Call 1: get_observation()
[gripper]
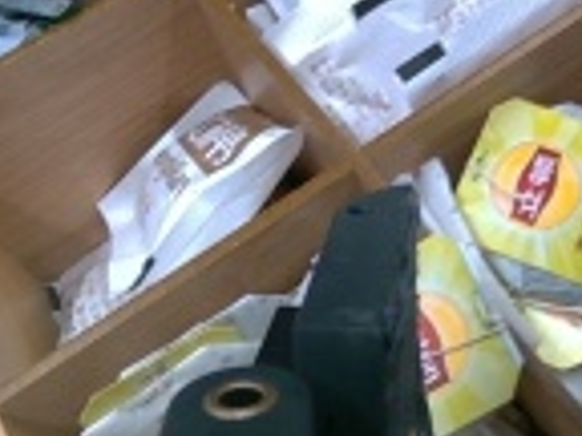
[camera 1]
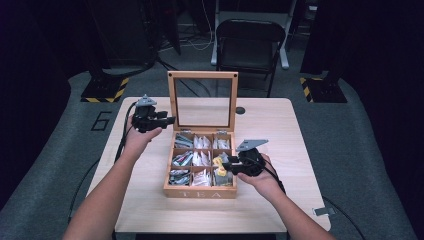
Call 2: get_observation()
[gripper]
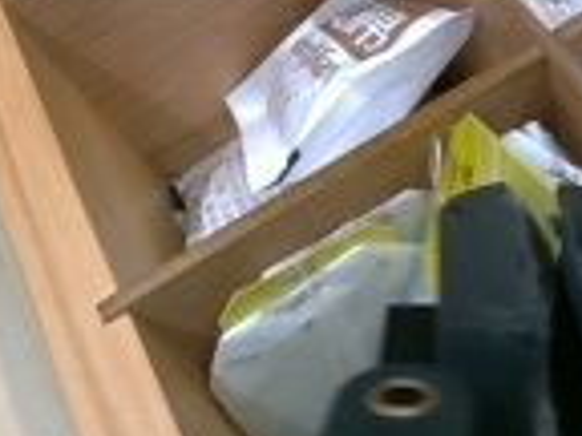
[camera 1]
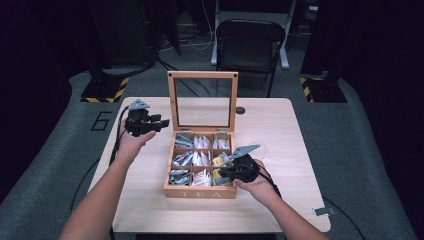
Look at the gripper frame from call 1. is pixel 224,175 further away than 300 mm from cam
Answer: No.
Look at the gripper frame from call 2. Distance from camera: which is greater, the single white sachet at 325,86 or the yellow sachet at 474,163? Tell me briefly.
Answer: Farther: the single white sachet
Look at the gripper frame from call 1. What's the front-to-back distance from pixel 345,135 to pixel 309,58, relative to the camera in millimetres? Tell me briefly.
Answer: 33 mm farther.
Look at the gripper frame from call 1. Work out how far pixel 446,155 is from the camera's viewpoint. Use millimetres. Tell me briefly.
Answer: 156 mm or so.
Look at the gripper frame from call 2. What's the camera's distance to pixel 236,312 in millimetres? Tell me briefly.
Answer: About 127 mm.
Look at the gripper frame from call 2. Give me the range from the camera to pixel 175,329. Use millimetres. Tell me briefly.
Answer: Estimated at 128 mm.
